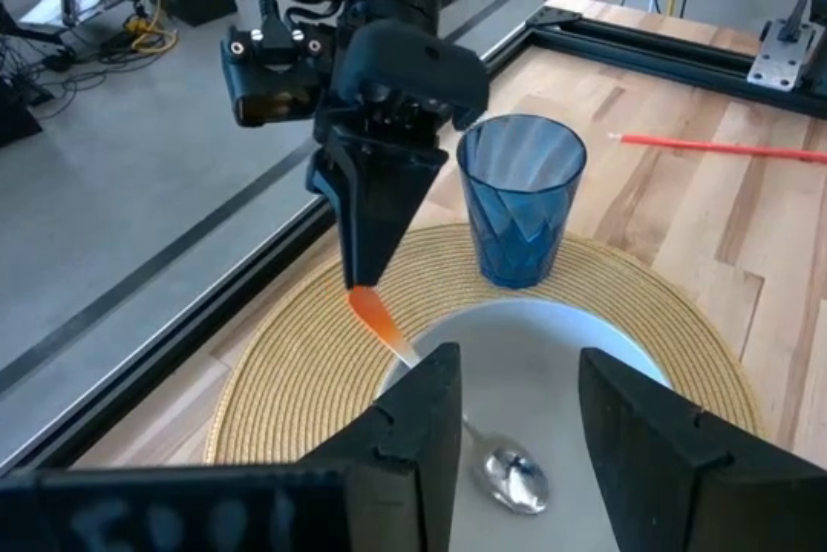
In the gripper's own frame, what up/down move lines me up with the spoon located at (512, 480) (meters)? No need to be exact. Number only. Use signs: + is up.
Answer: -0.17
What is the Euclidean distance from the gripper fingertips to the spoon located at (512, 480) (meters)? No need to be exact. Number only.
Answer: 0.23
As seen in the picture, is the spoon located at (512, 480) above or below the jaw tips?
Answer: below
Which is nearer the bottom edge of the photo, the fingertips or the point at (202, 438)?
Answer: the point at (202, 438)
